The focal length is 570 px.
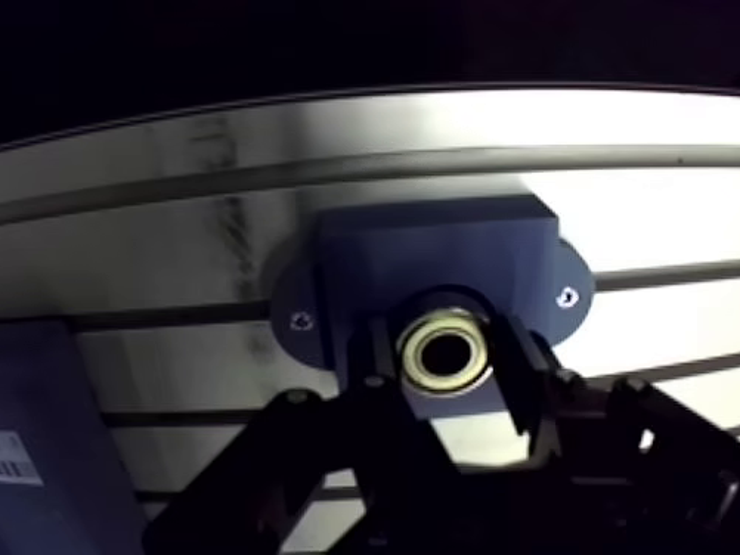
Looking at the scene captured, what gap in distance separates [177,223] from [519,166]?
0.121m

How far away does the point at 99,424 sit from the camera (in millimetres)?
219

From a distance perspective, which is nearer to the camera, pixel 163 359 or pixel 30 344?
pixel 30 344

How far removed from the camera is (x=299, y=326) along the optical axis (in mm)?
200

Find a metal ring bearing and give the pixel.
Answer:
(446, 353)

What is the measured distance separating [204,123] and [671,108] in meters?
0.165

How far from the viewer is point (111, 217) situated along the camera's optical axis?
188mm

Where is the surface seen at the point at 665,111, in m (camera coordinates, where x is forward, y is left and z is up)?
(0.180, -0.108, 0.060)

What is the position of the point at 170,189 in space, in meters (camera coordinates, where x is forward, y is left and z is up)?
(0.189, 0.070, 0.031)

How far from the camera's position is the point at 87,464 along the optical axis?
0.759ft

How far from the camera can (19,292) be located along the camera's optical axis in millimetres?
199

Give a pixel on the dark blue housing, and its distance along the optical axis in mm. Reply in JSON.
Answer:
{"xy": [439, 254], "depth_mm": 174}

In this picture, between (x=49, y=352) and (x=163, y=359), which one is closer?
(x=49, y=352)

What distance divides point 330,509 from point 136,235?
0.514 feet

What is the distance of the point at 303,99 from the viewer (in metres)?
0.176

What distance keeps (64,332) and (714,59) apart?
272 mm

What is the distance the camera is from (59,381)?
0.192 meters

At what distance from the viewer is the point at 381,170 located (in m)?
0.191
